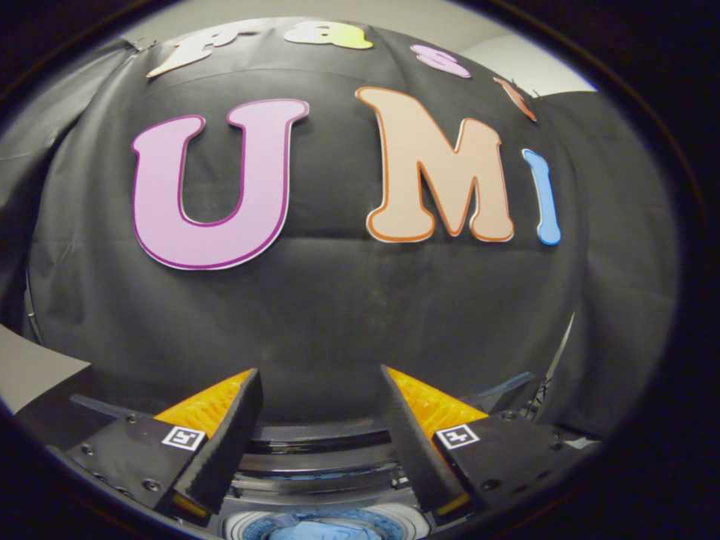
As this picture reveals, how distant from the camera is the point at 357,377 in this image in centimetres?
34.3

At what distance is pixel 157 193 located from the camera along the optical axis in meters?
0.243

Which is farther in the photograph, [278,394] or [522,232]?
[522,232]

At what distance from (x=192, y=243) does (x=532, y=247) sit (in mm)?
600

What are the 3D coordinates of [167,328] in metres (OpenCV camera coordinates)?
(-0.274, 0.097, 0.265)

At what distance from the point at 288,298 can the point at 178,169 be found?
0.268 m

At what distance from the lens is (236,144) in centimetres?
26.8

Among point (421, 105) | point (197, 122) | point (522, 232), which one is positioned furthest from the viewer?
point (522, 232)

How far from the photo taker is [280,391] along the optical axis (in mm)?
315

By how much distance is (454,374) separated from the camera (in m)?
0.391

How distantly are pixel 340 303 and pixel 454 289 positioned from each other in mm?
182

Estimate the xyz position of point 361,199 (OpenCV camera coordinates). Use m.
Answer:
(0.005, -0.107, 0.317)

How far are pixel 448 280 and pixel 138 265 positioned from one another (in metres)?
0.469

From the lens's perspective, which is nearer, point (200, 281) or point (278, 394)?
point (200, 281)

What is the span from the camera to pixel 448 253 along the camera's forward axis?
36.0 cm

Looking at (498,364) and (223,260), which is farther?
(498,364)

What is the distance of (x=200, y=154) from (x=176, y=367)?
37.4 centimetres

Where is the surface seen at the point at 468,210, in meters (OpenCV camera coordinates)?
(0.180, -0.112, 0.366)

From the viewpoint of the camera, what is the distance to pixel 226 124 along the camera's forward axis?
25.9 centimetres

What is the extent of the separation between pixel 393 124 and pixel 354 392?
0.486 metres

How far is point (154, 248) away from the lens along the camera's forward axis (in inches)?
9.85

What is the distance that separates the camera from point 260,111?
0.867 ft

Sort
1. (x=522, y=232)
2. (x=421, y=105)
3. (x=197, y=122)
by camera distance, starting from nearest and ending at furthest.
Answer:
(x=197, y=122), (x=421, y=105), (x=522, y=232)
